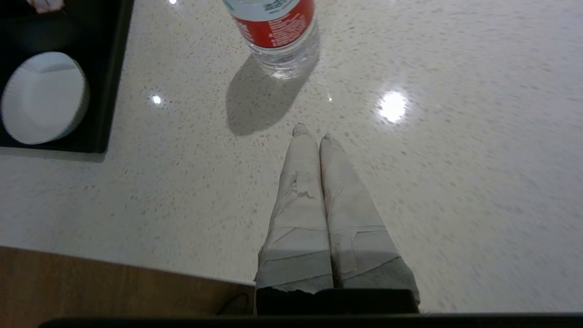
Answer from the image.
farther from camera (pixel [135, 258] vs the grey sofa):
Not in the image
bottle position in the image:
[277, 31]
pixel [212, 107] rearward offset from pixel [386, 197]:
2 in
